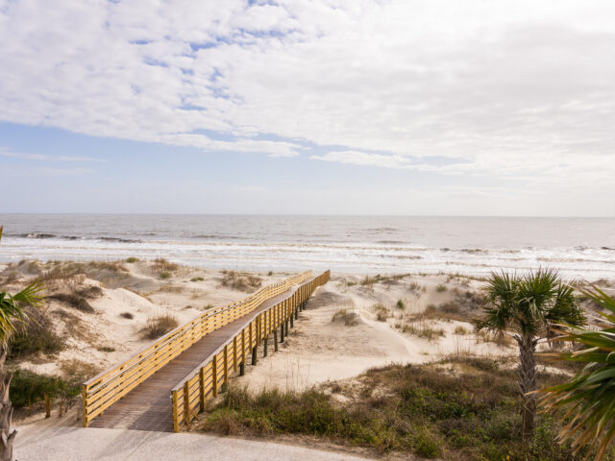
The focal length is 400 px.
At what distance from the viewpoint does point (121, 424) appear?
26.0ft

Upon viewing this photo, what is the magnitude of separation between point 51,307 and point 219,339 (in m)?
6.73

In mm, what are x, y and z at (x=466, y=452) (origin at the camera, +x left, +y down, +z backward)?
(-2950, 4139, -7442)

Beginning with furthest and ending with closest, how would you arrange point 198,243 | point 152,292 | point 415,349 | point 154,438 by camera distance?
point 198,243 → point 152,292 → point 415,349 → point 154,438

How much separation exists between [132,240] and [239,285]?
50144 mm

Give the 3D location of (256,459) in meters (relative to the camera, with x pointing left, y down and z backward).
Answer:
(0.90, 4.02, -6.94)

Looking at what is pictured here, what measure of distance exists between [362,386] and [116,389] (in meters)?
6.35

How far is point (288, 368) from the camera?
43.3 feet

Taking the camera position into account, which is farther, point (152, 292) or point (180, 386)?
point (152, 292)

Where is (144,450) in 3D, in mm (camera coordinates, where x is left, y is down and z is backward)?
(2912, 3946, -7031)

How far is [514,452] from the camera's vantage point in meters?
7.27

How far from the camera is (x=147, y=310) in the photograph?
19110 millimetres

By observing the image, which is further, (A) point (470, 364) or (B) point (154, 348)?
(A) point (470, 364)

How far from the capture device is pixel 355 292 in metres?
28.1

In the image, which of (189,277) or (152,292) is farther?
(189,277)

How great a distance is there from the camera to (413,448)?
7468 millimetres

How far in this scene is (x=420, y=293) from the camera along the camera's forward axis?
27.8 m

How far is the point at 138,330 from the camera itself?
1633 centimetres

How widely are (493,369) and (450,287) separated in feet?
51.2

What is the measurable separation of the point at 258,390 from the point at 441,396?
15.5 ft

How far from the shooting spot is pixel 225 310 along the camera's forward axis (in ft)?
51.6

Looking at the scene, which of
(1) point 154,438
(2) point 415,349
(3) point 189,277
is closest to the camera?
(1) point 154,438

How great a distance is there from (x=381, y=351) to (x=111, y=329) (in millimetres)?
10956
